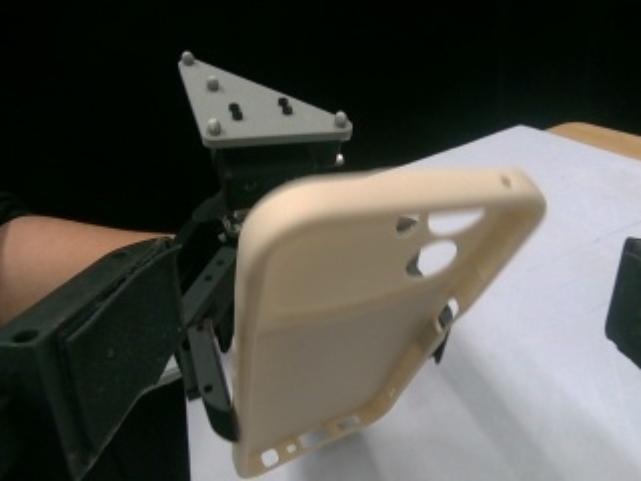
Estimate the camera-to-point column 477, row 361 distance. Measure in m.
Around 0.270 m
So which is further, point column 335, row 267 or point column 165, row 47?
Point column 165, row 47
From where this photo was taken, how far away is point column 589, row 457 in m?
Around 0.203 m
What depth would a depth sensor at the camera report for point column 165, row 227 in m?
Around 1.063 m
